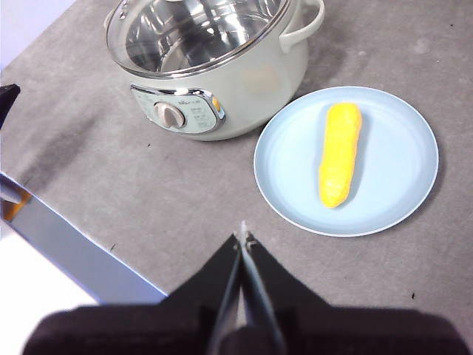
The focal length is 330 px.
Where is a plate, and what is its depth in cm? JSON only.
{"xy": [392, 158], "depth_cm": 38.0}
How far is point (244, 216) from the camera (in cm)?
40.2
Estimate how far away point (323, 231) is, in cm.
34.8
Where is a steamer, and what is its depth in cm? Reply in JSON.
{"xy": [222, 82], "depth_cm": 36.1}
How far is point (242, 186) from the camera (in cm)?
42.3
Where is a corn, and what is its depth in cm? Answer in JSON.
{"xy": [339, 154], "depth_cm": 36.4}
